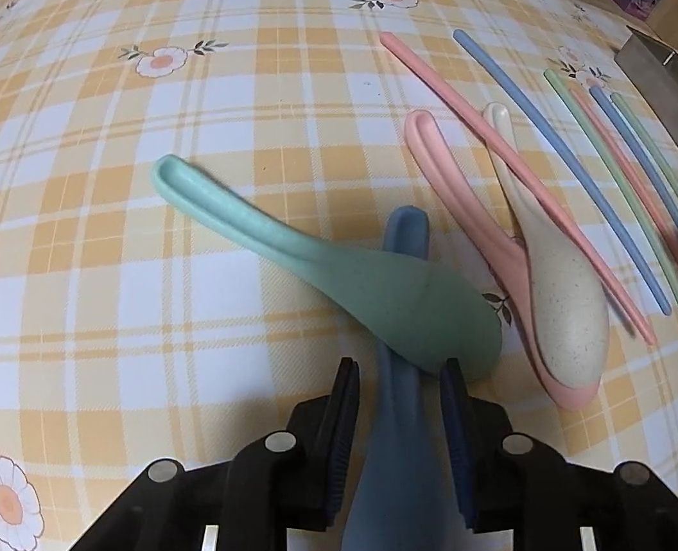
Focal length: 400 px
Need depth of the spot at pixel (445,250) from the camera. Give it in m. 0.156 metres
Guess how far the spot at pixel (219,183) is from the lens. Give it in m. 0.156 metres
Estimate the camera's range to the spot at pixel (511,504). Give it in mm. 61 millimetres
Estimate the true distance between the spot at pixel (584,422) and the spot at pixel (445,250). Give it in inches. 3.7 inches
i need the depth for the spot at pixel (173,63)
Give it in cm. 18.4 centimetres
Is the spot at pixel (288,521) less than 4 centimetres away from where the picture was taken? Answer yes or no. No
